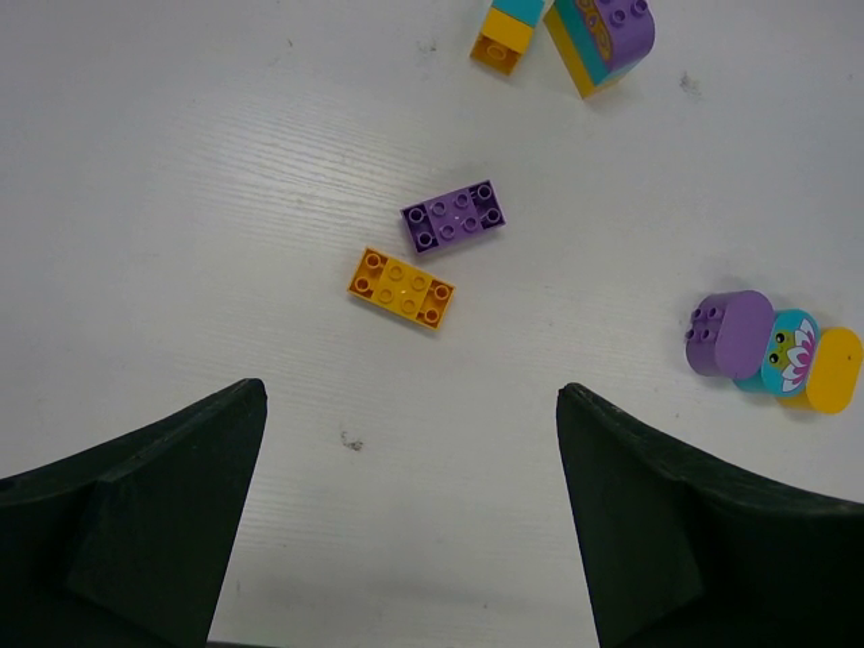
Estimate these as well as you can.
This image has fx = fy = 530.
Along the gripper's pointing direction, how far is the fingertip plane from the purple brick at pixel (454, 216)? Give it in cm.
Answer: Roughly 19.1 cm ahead of the tips.
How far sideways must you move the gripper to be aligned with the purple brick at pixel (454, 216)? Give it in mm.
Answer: About 22 mm right.
